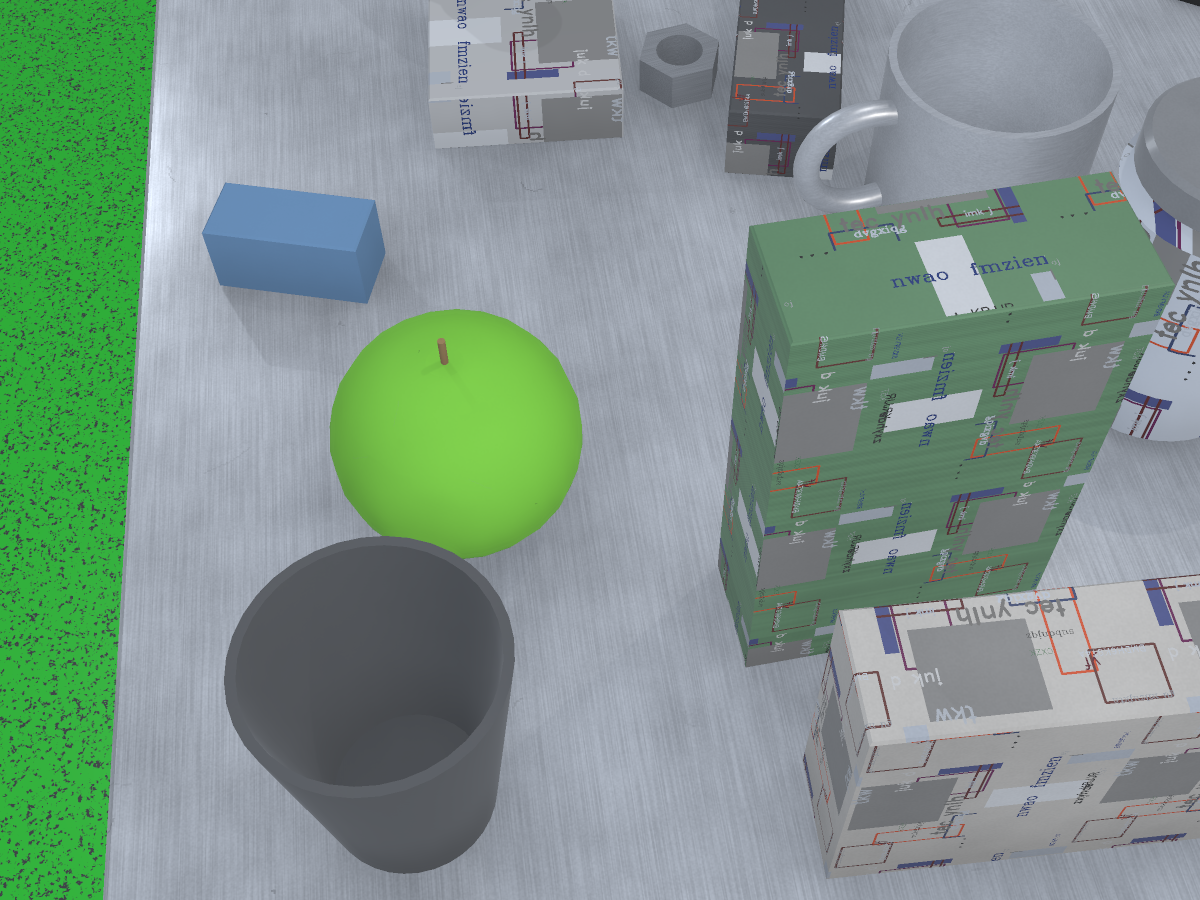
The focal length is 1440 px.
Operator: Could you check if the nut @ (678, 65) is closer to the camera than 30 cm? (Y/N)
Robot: N
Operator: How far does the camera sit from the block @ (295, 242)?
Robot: 54.5 cm
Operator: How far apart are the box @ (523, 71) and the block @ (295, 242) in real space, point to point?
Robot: 13.0 cm
